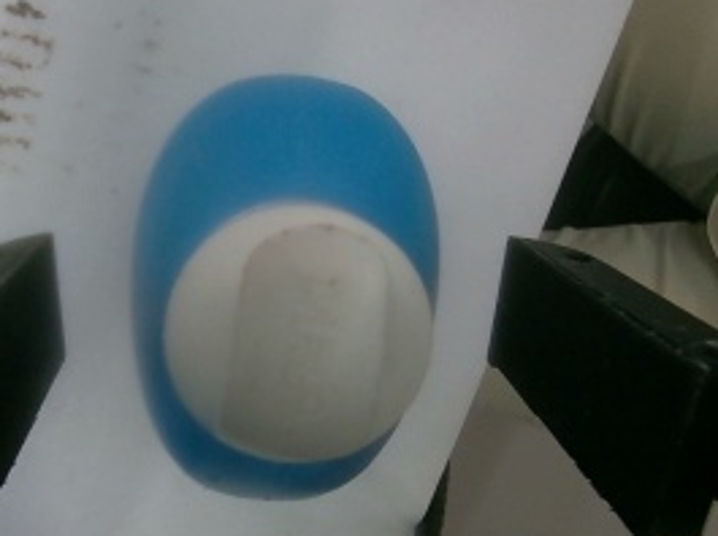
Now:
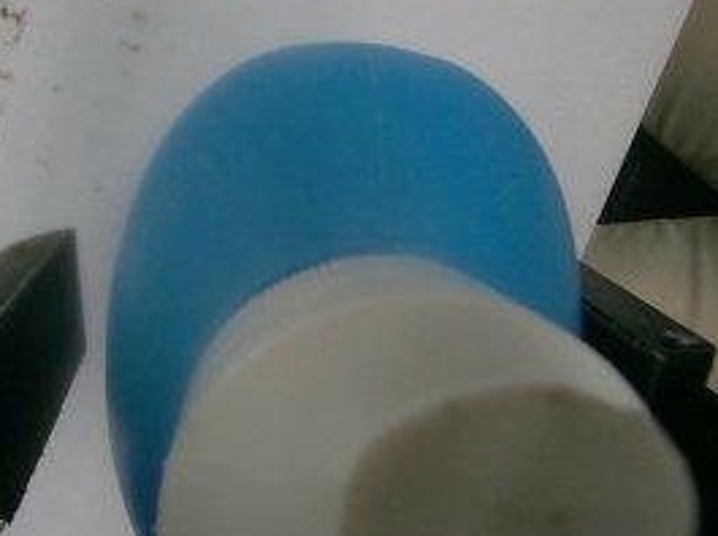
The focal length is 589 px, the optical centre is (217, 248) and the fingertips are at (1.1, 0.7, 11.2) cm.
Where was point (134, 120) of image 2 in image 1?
[144, 131]
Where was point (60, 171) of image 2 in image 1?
[81, 175]
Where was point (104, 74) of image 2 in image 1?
[118, 93]
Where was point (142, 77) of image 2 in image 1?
[151, 95]
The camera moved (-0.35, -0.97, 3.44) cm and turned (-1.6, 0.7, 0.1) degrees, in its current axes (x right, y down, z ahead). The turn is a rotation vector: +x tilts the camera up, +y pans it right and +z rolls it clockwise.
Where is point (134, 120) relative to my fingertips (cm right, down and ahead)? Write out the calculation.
Same point in image 1: (144, 131)
Lens distortion: small
Corrected for the turn = (144, 131) rotated by (1.6, -0.7, -0.1) degrees = (136, 114)
Parallax in y = 114 - 120 = -6 px, too small to triangulate
Depth by eye ≈ 21.3 cm
Right of the camera = (x - centre x) · depth / focal length = (134 - 217) · 21.3 / 589 = -3.0 cm
Down from the camera = (y - centre y) · depth / focal length = (120 - 248) · 21.3 / 589 = -4.6 cm
Offset = (right, down, depth) - fingertips = (-3.0, -4.6, 21.3) - (1.1, 0.7, 11.2) = (-4.1, -5.3, 10.1) cm
Is that point where the fingertips would close? no
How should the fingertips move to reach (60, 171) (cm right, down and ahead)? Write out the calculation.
Same point in image 1: (81, 175)
Lens distortion: small
Corrected for the turn = (81, 175) rotated by (1.6, -0.7, -0.1) degrees = (73, 158)
Parallax in x = 73 - 60 = 13 px
Pixels from centre = 73 - 217 = -144 px
Depth = (focal length · move right - pixels from centre · move ahead) / parallax = (589 · (-0.35) - (-144) · 3.44) / 13 = (-206.15 - (-495.36)) / 13 = 289.21 / 13 = 22.2 cm
Right of the camera = (x - centre x) · depth / focal length = (60 - 217) · 22.2 / 589 = -5.9 cm
Down from the camera = (y - centre y) · depth / focal length = (171 - 248) · 22.2 / 589 = -2.9 cm
Offset = (right, down, depth) - fingertips = (-5.9, -2.9, 22.2) - (1.1, 0.7, 11.2) = (-7.0, -3.6, 11.0) cm
Is that point where the fingertips would close? no
